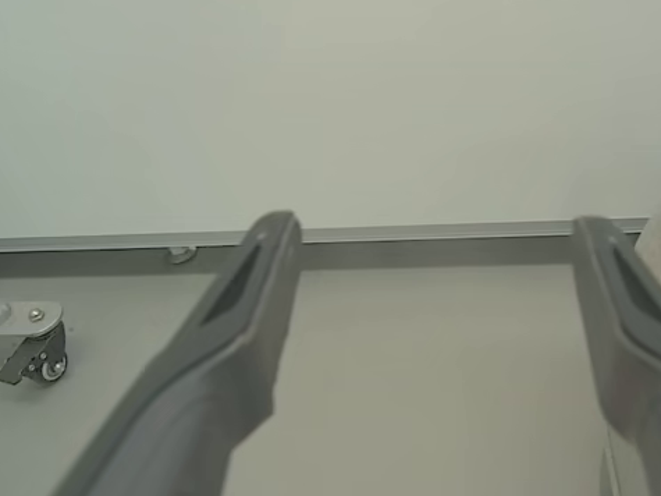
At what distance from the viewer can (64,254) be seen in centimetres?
95.8

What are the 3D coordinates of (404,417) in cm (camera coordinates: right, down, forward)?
(7.2, 15.9, 66.2)

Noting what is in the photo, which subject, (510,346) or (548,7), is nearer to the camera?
(548,7)

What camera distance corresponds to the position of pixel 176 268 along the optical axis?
2.932 feet

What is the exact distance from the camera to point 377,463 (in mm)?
631

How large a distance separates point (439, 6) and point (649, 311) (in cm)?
55.8

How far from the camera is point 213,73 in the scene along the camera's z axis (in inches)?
26.54

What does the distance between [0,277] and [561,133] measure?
2.389ft

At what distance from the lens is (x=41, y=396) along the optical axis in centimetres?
76.6

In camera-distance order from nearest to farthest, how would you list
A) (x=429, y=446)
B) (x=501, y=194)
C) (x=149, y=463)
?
(x=149, y=463)
(x=429, y=446)
(x=501, y=194)

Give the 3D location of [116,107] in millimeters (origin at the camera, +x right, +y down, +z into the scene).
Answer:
(-217, -144, 716)

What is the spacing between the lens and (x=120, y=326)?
830 mm

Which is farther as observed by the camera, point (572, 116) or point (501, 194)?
point (501, 194)

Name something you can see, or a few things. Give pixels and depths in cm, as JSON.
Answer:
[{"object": "caster", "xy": [42, 360], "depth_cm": 75.0}]

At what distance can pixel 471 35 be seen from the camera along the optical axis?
0.606 m

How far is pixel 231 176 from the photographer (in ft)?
2.464

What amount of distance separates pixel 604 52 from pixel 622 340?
1.932 feet

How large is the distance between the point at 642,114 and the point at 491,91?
149mm
